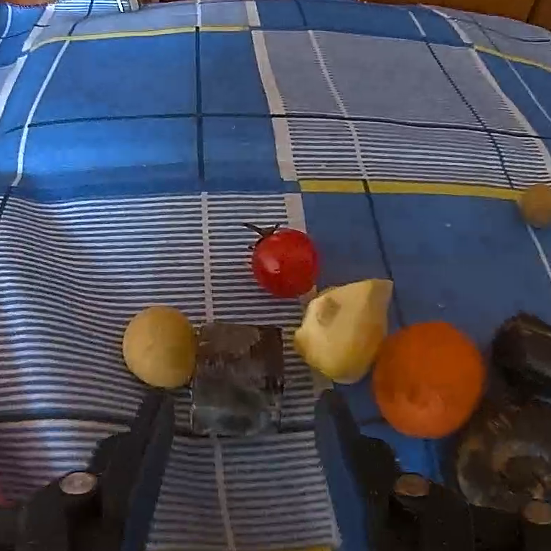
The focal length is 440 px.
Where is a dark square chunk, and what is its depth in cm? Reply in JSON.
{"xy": [239, 379], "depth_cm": 12.5}
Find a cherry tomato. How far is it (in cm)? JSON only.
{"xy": [283, 262], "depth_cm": 16.2}
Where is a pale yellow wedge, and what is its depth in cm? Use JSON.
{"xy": [346, 333], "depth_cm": 12.7}
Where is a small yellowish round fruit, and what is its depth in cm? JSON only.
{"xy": [160, 347], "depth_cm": 14.2}
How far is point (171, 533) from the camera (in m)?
0.12
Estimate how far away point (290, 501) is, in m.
0.14
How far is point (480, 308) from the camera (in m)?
0.18
